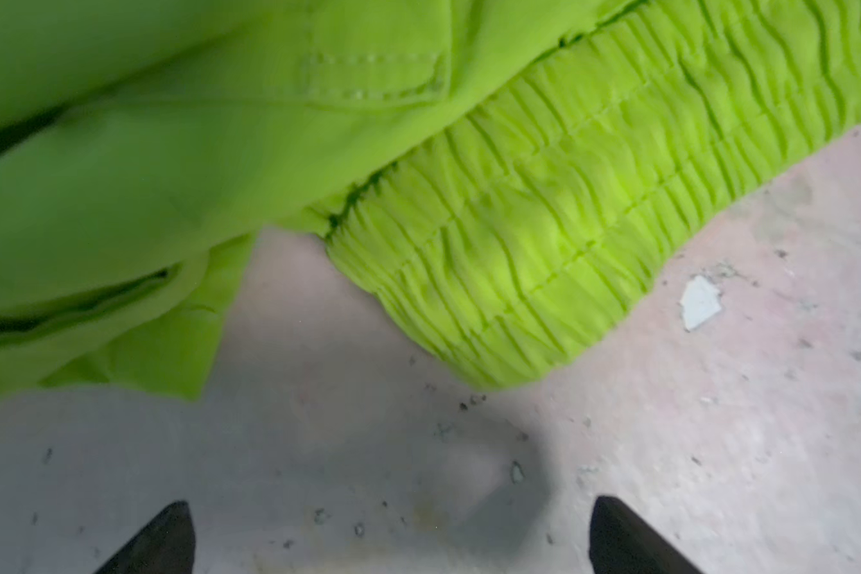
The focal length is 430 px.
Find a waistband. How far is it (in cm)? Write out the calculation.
Position in the image: (623, 167)
Edges: (639, 2), (766, 181)
Size in pixels = sqrt((766 - 639)^2 + (181 - 2)^2) = 219 px
True size: about 4.7 cm
Distance = focal length * true size / size in pixels = 430 * 4.7 / 219 = 9.2 cm
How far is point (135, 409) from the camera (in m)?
0.117
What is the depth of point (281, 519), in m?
0.114
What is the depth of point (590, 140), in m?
0.091
